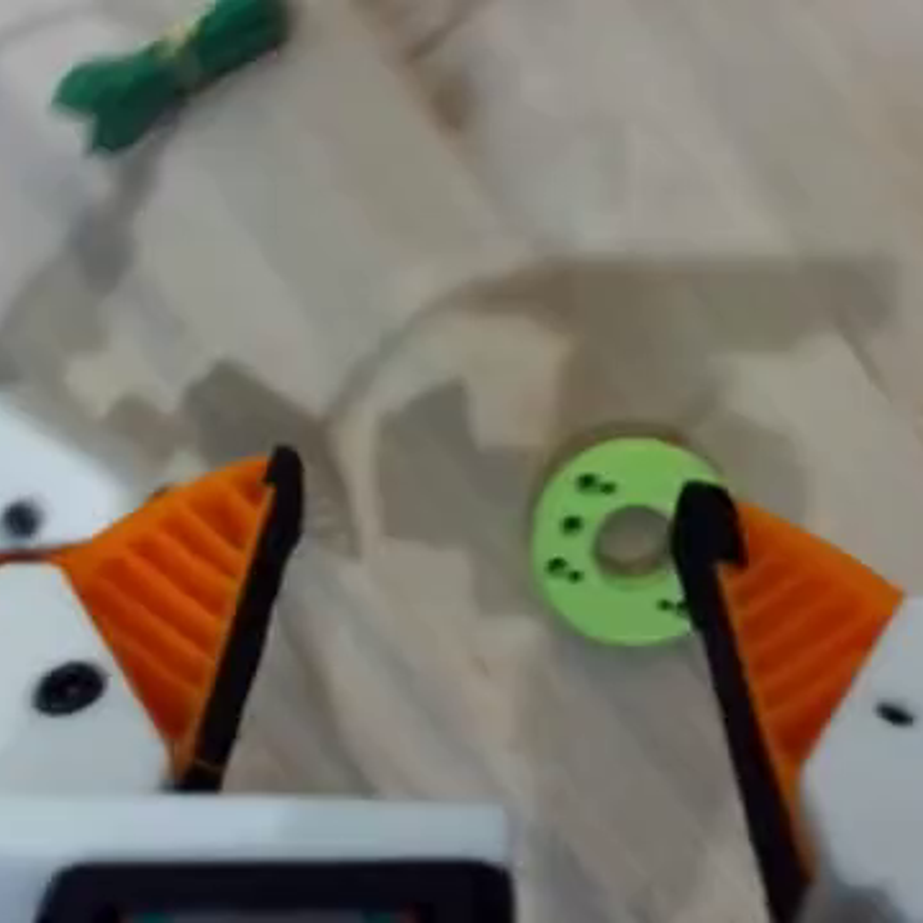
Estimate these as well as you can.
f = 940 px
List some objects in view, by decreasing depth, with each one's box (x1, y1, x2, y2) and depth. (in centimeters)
green plastic ring: [531, 436, 720, 646], 39.7 cm
green wire bundle: [54, 0, 290, 154], 37.3 cm

